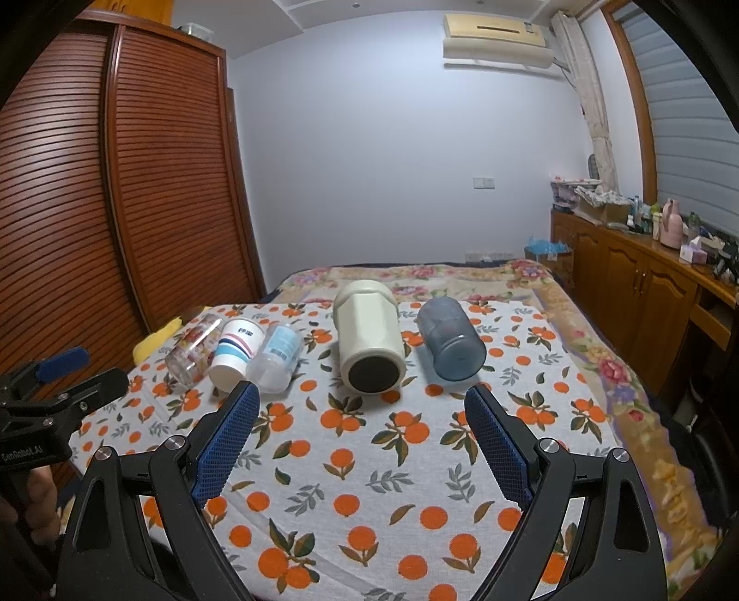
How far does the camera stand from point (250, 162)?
6.938ft

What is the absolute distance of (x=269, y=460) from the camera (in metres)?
0.233

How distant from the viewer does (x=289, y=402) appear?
308 mm

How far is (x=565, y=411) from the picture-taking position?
23.1 centimetres

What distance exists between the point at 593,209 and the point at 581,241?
252mm

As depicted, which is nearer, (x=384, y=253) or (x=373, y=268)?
(x=373, y=268)

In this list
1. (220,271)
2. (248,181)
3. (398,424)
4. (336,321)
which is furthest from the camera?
(248,181)

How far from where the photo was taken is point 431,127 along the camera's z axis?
178.7 cm

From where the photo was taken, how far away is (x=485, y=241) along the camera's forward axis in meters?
2.100

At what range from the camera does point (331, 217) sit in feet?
7.341

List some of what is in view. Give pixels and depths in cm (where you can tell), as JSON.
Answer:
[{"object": "large cream tumbler", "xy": [367, 345], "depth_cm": 27.9}, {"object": "clear plastic cup", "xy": [276, 357]}, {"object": "blue translucent cup", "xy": [450, 345], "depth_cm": 28.7}]

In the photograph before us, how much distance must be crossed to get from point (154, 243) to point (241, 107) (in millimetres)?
1899

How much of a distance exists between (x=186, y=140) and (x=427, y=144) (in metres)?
1.654

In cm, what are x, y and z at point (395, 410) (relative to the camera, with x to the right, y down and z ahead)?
(3.5, 10.9, 28.3)

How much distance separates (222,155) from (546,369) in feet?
4.861

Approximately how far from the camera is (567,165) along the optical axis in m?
1.658

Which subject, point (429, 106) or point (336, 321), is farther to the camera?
point (429, 106)

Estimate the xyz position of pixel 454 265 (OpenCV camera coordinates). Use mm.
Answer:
(500, -223, 1473)
